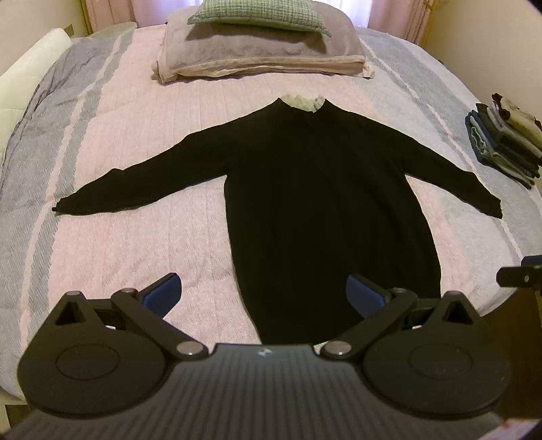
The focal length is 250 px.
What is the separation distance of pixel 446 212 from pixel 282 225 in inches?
16.00

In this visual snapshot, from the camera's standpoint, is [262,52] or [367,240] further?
[262,52]

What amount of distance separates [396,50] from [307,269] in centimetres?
128.5

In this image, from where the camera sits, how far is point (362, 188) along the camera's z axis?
0.50m

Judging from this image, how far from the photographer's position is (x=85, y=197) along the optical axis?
446 mm

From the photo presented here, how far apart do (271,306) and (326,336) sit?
0.10 m

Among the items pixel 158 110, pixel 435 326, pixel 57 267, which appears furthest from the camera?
pixel 158 110

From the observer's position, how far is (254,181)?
48.9cm

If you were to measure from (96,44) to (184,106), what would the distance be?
3.247 feet

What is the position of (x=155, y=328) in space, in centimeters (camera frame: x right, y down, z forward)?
(-3.6, 3.3, 7.0)

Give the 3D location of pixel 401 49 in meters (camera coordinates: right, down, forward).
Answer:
(0.716, -0.939, 0.994)

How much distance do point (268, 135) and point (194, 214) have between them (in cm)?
25.6

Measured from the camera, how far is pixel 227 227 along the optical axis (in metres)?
0.43

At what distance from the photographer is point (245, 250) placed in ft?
1.36

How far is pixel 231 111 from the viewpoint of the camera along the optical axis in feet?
2.01

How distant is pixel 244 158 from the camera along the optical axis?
1.709 feet

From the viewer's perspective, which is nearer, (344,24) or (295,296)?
(295,296)

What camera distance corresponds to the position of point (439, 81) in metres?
0.89

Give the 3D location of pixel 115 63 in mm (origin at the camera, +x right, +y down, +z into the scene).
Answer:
(-640, -668, 754)

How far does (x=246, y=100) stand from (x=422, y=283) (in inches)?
24.32

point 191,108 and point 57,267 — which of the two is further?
point 191,108

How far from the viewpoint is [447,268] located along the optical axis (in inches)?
16.52

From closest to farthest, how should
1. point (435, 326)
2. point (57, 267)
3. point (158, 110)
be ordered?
point (435, 326) → point (57, 267) → point (158, 110)
